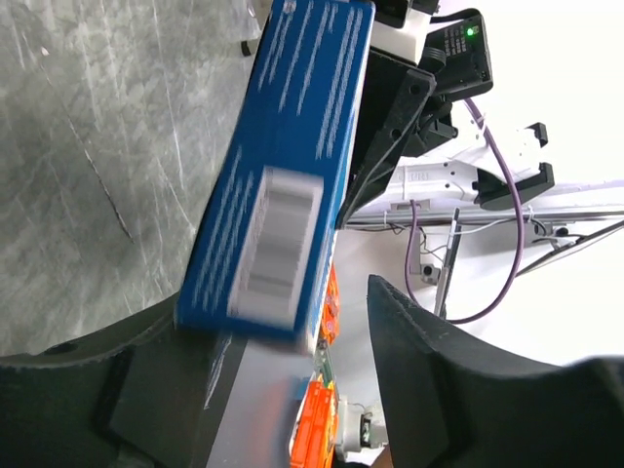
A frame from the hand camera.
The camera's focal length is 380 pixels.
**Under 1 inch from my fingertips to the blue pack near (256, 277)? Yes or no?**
No.

